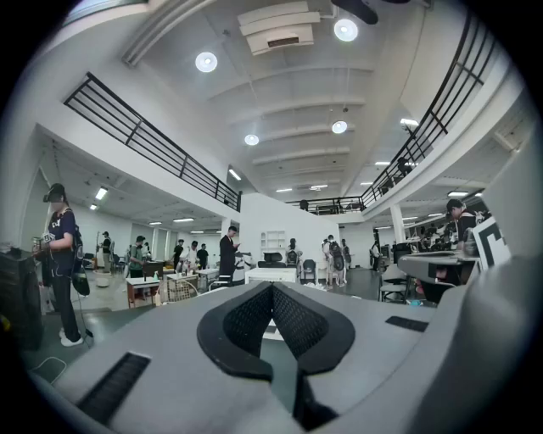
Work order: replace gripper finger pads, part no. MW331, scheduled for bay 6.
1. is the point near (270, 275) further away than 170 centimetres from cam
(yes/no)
no
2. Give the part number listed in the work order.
The part number is MW331.
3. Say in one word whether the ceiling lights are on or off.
On
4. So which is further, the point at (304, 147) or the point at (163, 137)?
the point at (304, 147)
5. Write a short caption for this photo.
People working in a bright, high-ceilinged workshop
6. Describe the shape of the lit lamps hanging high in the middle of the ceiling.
The lamps look round, like bright discs.
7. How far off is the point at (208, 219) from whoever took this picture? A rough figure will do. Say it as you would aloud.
five hundred twenty-eight centimetres
